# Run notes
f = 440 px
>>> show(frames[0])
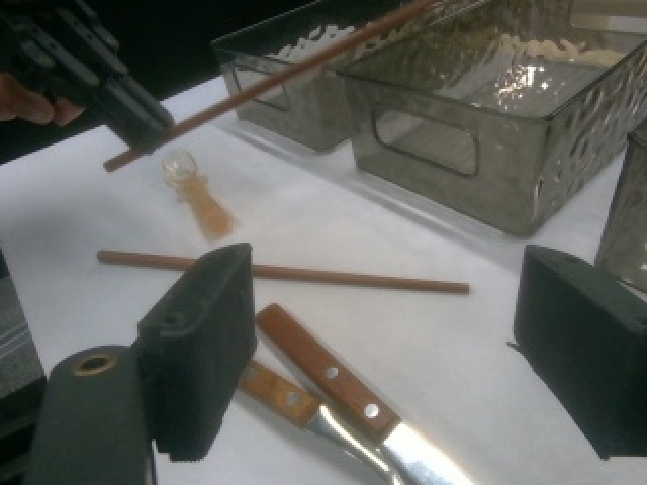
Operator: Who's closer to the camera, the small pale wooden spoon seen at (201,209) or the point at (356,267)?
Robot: point at (356,267)
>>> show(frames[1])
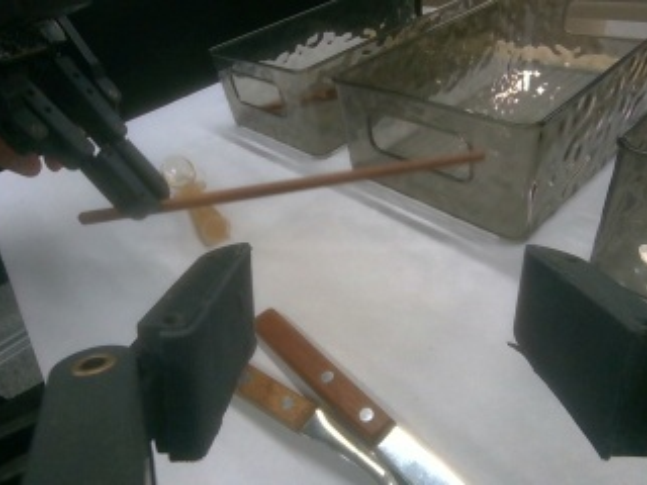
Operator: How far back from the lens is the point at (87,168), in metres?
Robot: 0.242
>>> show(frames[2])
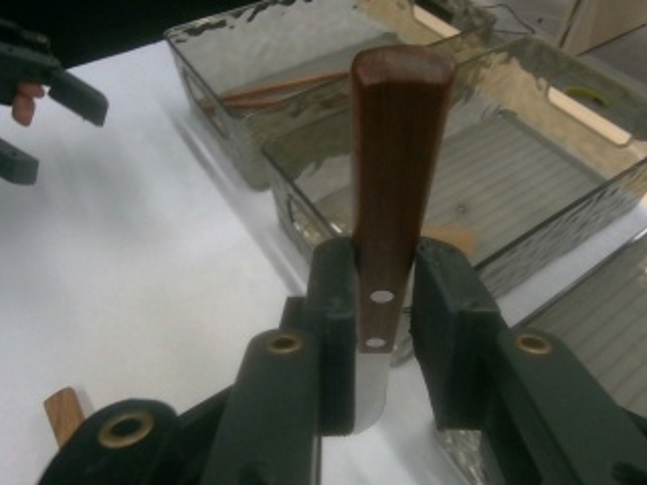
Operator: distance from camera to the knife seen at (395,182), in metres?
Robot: 0.081
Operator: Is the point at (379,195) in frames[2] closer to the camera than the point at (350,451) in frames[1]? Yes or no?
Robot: yes
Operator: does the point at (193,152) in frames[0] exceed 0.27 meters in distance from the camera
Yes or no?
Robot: yes
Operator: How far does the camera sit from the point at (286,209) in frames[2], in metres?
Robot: 0.305
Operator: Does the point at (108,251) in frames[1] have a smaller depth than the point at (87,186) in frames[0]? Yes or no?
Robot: yes
